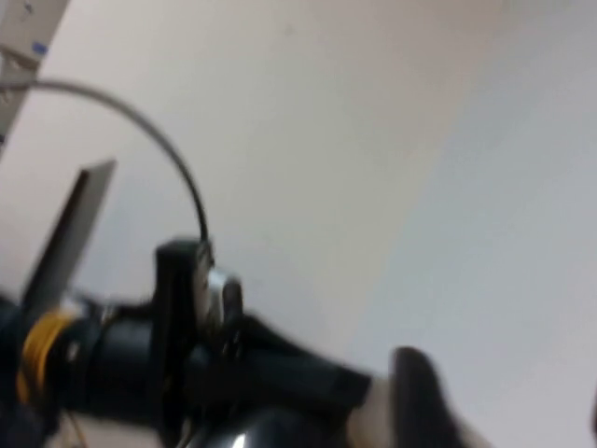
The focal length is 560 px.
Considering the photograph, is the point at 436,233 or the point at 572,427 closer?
the point at 572,427

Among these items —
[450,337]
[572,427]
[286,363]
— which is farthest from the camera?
[450,337]

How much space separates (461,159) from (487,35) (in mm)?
284

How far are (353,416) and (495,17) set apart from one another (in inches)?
44.71

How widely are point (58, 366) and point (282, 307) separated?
0.954 metres

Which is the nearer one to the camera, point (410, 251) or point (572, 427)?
point (572, 427)

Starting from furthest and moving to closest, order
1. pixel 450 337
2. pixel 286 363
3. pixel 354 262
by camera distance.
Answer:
pixel 354 262
pixel 450 337
pixel 286 363

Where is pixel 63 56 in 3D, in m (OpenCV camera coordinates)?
(-0.556, -0.430, 1.363)

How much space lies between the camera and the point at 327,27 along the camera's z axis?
48.24 inches

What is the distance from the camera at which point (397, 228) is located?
118.1 centimetres

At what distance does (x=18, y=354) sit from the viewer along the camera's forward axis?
0.263 metres

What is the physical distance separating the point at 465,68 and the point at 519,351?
62.8 cm

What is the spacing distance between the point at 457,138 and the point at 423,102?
116mm

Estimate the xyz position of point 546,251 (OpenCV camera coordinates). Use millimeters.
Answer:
(362, 22, 829)

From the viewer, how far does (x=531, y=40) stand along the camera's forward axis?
1.050 meters

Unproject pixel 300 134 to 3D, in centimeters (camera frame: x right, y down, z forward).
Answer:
(0.9, -22.1, 123.1)

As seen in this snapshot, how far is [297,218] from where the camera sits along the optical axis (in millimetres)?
1216

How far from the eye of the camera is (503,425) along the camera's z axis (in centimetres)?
78.6

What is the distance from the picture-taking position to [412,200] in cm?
117.9

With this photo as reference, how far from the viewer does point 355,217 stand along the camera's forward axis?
1196 mm

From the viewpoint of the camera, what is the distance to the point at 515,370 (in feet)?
2.630

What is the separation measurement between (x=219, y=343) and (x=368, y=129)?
3.300 feet
